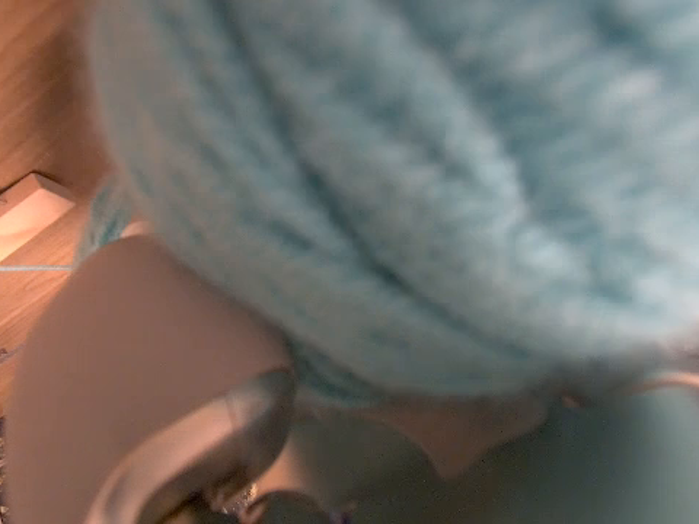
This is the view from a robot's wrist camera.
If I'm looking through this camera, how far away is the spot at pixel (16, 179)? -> About 18.1 centimetres.
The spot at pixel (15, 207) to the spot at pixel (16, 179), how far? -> Straight line: 2.3 centimetres.
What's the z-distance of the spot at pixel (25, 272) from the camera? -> Roughly 26.1 centimetres.
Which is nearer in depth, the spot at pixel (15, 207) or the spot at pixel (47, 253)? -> Closer: the spot at pixel (15, 207)
